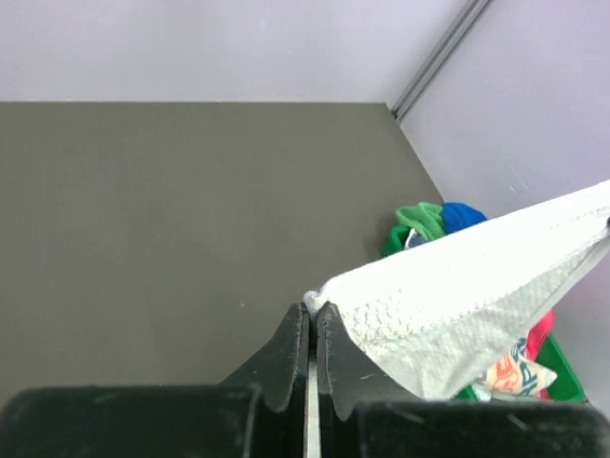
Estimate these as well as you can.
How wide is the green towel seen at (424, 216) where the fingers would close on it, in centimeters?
roughly 7.0 centimeters

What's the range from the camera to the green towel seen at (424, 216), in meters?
0.742 meters, roughly.

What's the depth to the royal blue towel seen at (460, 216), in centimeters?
The royal blue towel seen at (460, 216) sits about 75.7 centimeters away.

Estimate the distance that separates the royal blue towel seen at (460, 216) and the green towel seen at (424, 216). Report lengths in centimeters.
They're about 7.0 centimeters apart.

